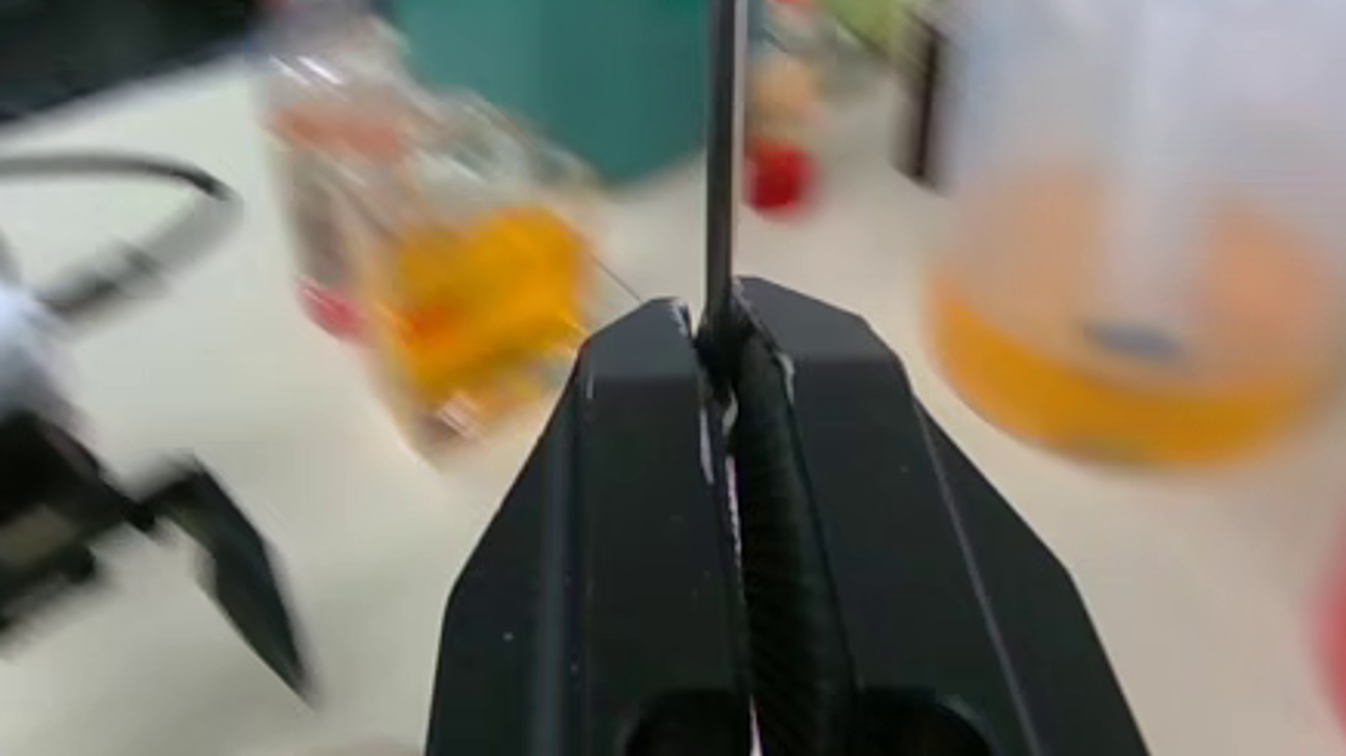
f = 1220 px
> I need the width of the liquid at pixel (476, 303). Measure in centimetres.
I'd put it at 8.9 cm.
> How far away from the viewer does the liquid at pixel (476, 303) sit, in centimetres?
I'd say 48.1 cm.
